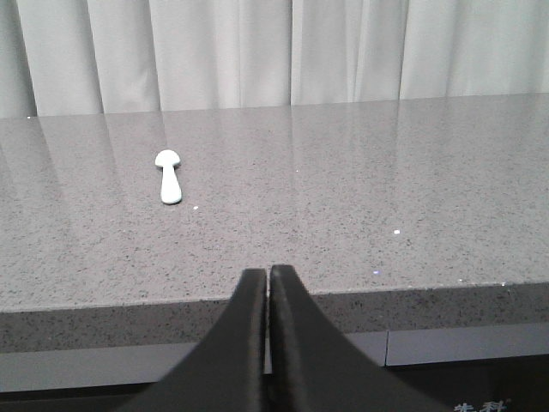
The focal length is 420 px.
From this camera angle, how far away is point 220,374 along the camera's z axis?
0.225ft

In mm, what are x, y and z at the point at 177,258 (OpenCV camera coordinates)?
(-73, 59, 356)

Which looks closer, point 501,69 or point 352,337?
point 352,337

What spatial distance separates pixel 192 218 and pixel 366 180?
0.682ft

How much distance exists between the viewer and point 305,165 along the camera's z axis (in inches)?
21.81

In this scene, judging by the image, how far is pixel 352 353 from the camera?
7.6cm

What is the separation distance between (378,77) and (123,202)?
2.031 ft

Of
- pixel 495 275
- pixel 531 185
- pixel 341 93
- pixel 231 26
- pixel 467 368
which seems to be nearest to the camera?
pixel 495 275

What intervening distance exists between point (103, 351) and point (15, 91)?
75.8 cm

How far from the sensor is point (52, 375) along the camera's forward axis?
33.9cm

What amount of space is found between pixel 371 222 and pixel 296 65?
1.771ft

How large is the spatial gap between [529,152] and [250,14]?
0.54m

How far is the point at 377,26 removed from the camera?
841mm

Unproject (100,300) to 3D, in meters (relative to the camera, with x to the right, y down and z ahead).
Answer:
(-0.118, 0.082, 0.310)

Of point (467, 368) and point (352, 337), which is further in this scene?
point (467, 368)

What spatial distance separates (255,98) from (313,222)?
538 millimetres

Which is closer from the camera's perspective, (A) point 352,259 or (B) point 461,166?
(A) point 352,259

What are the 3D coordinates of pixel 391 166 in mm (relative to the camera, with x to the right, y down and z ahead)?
(159, -27, 536)

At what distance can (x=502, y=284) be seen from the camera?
0.31 m

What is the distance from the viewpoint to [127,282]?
32.9 cm

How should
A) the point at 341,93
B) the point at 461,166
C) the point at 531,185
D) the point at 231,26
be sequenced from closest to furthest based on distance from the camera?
1. the point at 531,185
2. the point at 461,166
3. the point at 231,26
4. the point at 341,93

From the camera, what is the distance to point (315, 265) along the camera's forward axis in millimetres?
339

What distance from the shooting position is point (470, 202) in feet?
1.41
